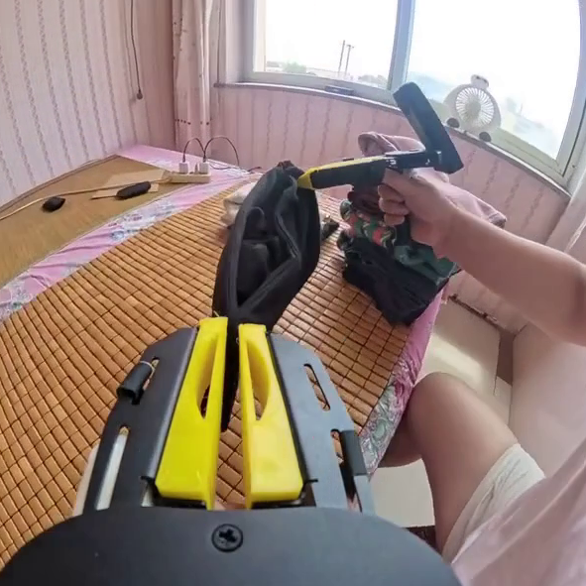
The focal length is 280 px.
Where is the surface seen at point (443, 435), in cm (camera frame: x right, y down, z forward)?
(31.4, 27.1, 47.9)

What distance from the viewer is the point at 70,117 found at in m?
1.22

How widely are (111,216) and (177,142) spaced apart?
4.525 ft

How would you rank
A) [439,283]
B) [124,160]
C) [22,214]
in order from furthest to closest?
1. [124,160]
2. [22,214]
3. [439,283]

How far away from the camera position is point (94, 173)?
1.31 m

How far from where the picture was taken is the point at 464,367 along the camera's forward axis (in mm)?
1425

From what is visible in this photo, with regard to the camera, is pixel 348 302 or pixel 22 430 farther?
pixel 348 302

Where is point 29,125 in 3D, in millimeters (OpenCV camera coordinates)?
(-1477, -1074, 989)

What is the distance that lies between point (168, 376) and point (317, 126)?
1847 millimetres

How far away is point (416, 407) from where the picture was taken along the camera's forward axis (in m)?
0.57

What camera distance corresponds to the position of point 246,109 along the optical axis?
5.695 ft

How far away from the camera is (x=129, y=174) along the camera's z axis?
50.57 inches

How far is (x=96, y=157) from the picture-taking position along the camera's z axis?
60.49 inches

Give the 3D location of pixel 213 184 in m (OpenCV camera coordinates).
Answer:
(-0.350, -0.508, 1.212)

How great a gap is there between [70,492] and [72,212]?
1148 mm

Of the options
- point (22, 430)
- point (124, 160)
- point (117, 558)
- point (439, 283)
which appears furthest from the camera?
point (124, 160)

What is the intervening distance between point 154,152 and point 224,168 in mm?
647

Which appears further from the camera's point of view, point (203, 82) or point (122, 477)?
point (203, 82)

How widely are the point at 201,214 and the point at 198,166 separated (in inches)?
14.92

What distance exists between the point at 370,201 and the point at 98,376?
766 mm

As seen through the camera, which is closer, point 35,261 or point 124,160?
point 35,261

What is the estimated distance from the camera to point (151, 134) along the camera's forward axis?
1.84 metres

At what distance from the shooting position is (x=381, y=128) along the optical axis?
1.40 metres
